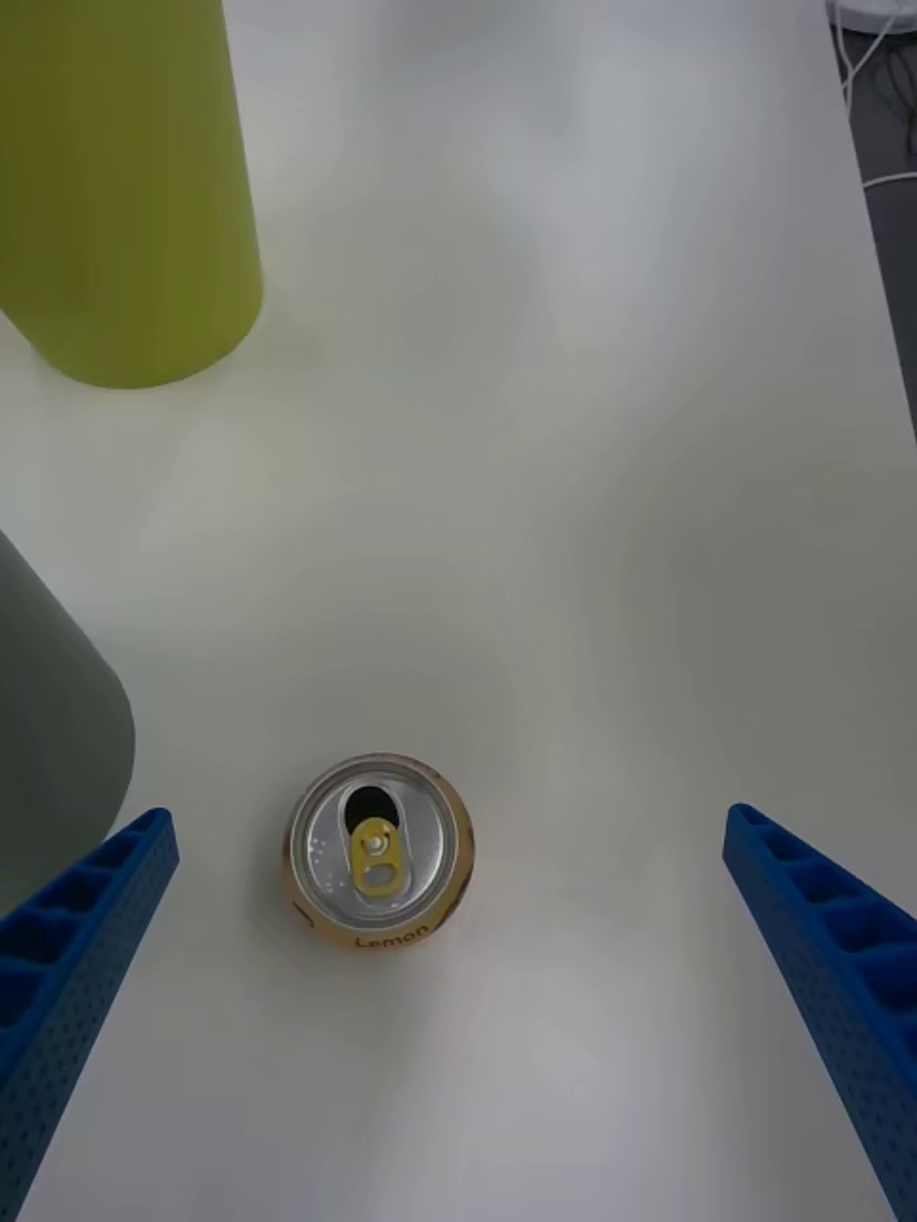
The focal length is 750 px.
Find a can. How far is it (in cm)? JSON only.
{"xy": [367, 850], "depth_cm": 24.5}
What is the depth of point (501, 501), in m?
0.447
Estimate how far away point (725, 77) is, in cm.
62.7
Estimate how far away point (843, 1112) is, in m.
0.322
